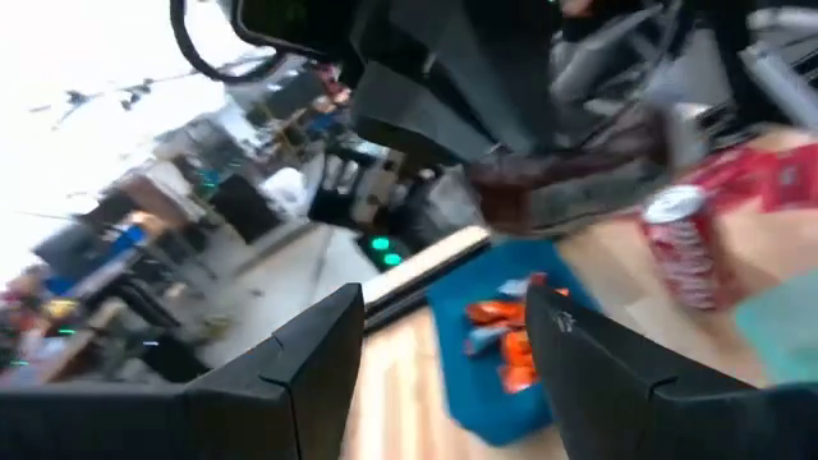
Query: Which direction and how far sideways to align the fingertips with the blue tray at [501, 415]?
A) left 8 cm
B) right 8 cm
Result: B
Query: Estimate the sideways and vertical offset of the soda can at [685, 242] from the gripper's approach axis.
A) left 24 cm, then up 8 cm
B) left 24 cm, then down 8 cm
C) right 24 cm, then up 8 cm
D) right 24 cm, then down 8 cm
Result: D
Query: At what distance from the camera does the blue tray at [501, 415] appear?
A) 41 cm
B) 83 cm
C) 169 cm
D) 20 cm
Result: A
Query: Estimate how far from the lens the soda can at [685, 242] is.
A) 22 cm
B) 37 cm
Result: B
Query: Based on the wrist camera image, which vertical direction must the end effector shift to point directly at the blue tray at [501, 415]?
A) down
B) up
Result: A
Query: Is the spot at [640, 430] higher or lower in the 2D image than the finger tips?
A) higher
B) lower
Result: B
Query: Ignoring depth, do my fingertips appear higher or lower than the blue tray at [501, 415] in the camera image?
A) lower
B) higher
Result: B
